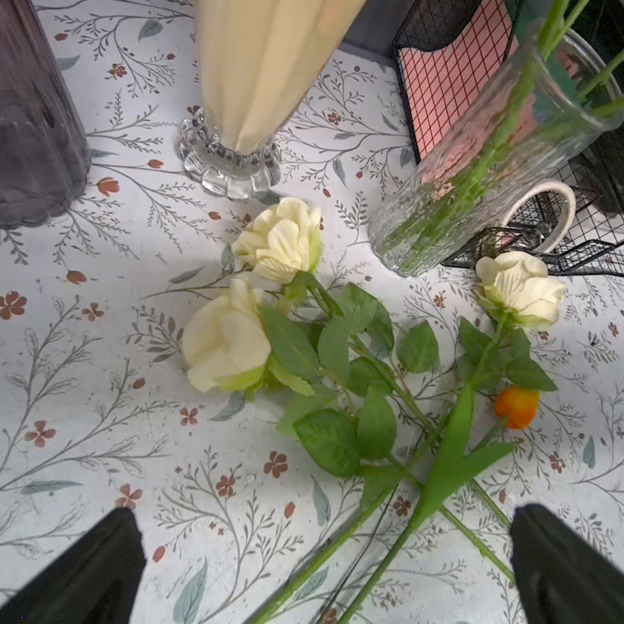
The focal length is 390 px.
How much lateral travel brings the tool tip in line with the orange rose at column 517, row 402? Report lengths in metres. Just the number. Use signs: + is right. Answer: 0.167
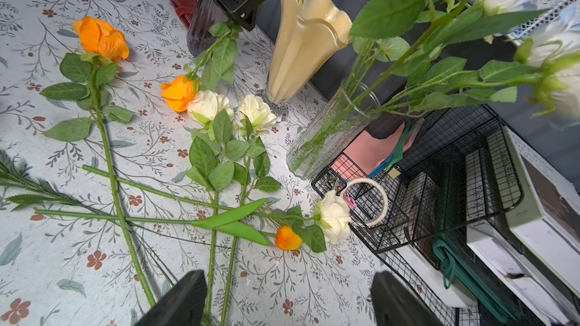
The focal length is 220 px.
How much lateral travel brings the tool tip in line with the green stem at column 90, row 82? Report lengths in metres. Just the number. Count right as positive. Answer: -0.311
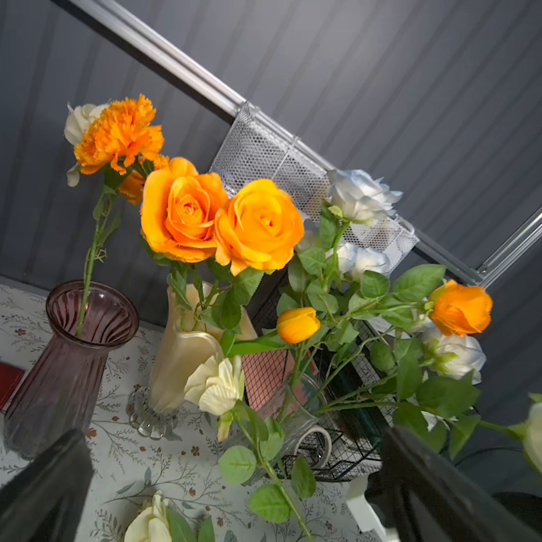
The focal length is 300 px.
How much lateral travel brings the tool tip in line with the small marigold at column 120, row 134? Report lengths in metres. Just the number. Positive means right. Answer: -0.082
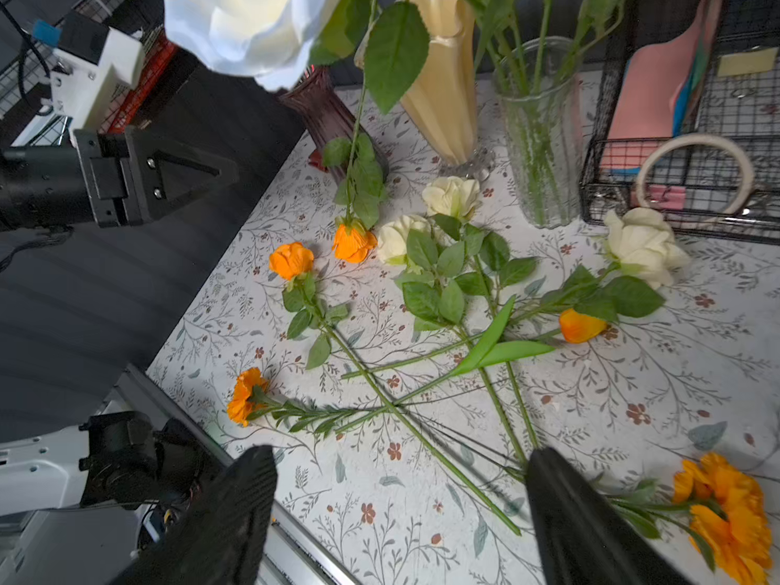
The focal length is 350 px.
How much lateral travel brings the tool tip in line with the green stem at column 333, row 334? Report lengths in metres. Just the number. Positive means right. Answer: -0.104
